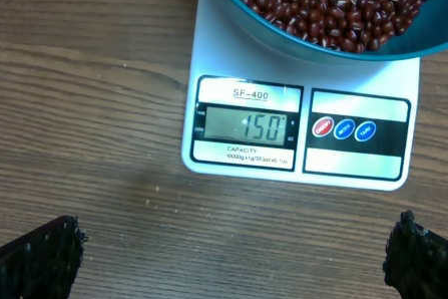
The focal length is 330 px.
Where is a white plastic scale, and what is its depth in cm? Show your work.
Pixel: (296, 119)
Endpoints: (190, 73), (416, 100)
Size in pixels = sqrt((416 - 190)^2 + (100 - 73)^2) = 228 px
True size: about 15.1 cm
Depth = focal length * true size / size in pixels = 330 * 15.1 / 228 = 21.9 cm
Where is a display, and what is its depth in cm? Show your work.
Pixel: (234, 124)
Endpoints: (206, 122), (285, 130)
Size in pixels = sqrt((285 - 206)^2 + (130 - 122)^2) = 79 px
True size: about 5.1 cm
Depth = focal length * true size / size in pixels = 330 * 5.1 / 79 = 21.3 cm
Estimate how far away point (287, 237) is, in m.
0.224
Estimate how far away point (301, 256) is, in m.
0.224
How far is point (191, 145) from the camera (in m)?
0.208
